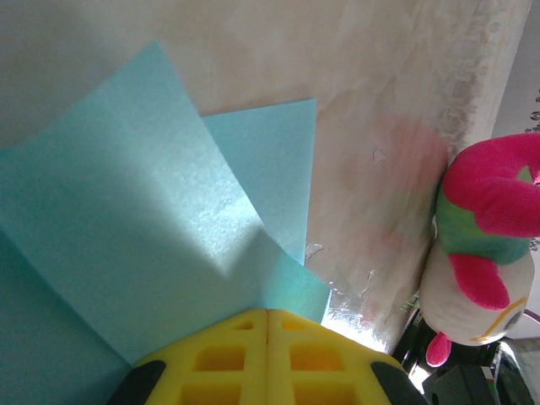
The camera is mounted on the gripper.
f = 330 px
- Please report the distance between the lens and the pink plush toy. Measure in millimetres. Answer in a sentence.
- The distance from the camera to the pink plush toy is 246 mm.
